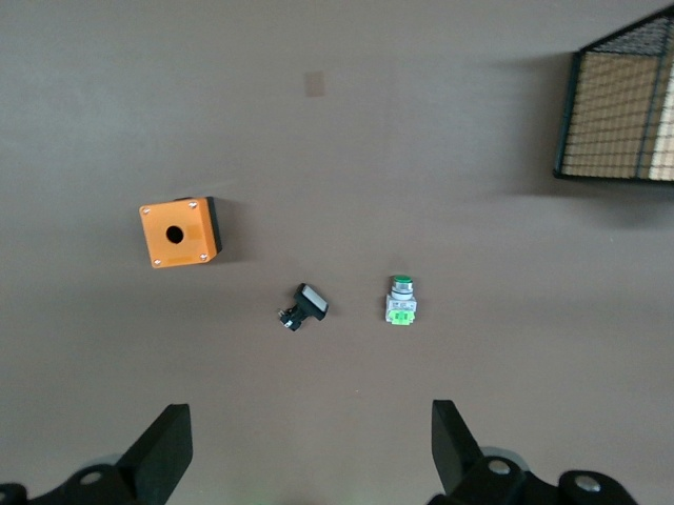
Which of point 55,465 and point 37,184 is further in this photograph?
point 55,465

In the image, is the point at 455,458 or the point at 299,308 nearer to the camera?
the point at 455,458

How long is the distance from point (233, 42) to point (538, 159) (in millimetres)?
417

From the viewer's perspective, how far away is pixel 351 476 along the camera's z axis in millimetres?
645

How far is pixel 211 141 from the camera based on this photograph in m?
0.524

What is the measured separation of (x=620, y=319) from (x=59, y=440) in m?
0.862

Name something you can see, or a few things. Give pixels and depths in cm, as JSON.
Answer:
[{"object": "rack", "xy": [621, 105], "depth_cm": 49.0}, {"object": "orange box", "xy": [180, 233], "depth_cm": 49.9}]

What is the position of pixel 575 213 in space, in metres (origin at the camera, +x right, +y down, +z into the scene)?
(0.321, -0.060, 0.552)

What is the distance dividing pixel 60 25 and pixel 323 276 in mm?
448

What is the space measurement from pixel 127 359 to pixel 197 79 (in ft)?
1.326

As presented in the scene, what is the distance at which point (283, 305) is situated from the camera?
577 mm

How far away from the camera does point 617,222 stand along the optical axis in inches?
21.89

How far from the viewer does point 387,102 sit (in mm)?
516

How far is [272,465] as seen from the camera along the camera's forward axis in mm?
639

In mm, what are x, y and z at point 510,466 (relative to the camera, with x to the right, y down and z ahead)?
(43, 54, 104)

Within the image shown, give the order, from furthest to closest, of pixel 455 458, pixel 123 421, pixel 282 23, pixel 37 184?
pixel 123 421 → pixel 37 184 → pixel 282 23 → pixel 455 458

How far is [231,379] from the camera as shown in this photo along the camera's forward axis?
0.603 m

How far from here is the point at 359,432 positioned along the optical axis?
62.7 cm
